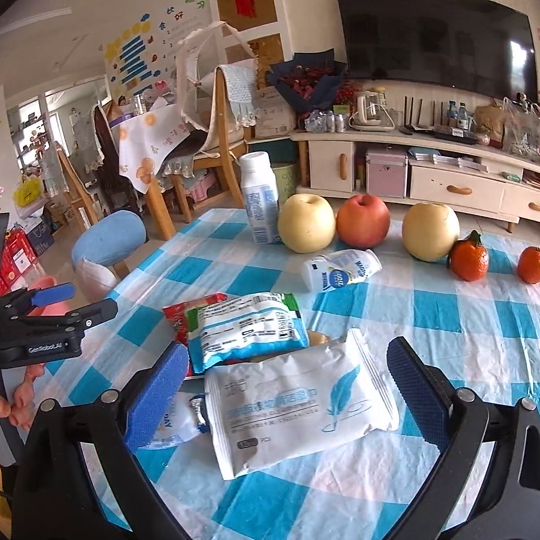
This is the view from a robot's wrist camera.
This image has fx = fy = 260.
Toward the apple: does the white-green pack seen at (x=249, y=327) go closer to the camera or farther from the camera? farther
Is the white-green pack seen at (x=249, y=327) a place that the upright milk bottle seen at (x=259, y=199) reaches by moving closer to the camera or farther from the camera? closer
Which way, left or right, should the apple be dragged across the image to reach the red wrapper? left
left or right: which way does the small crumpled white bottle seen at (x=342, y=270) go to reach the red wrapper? left
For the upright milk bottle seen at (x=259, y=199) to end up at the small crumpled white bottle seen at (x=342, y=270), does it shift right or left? right
